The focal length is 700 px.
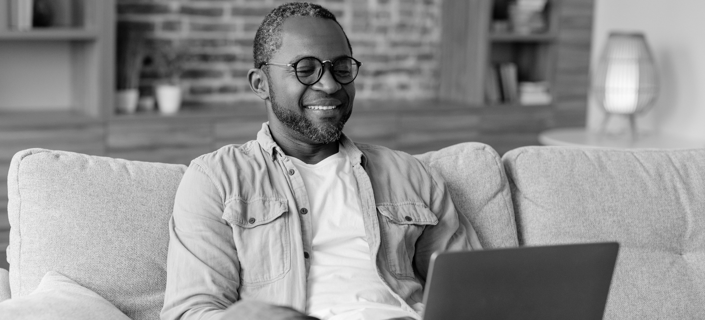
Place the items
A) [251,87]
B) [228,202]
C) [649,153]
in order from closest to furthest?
1. [228,202]
2. [251,87]
3. [649,153]

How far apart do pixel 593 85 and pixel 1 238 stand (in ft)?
9.54

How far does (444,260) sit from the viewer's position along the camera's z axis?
107 centimetres

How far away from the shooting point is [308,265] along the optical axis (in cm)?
147

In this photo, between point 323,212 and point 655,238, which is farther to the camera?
point 655,238

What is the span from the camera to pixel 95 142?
3215mm

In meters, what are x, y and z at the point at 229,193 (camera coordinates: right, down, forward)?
(-0.25, 0.07, 1.45)

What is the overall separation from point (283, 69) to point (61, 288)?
651 millimetres

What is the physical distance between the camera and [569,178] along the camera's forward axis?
1902 millimetres

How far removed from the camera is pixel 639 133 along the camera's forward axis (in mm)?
3686

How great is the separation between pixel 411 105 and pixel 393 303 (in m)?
2.46

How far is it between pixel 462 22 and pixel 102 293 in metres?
2.99

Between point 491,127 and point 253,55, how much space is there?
8.22ft

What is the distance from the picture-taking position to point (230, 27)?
3711 mm

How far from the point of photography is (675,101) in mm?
3684

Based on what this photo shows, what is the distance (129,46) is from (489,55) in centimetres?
201

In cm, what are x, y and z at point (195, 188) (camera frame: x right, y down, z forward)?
(-32, 6, 144)

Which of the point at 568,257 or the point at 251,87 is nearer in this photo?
the point at 568,257

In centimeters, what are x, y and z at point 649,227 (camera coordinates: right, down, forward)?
(80, 18, 190)

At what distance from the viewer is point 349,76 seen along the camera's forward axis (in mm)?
1626

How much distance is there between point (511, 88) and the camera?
160 inches

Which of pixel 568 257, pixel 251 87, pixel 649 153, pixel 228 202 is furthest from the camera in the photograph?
pixel 649 153
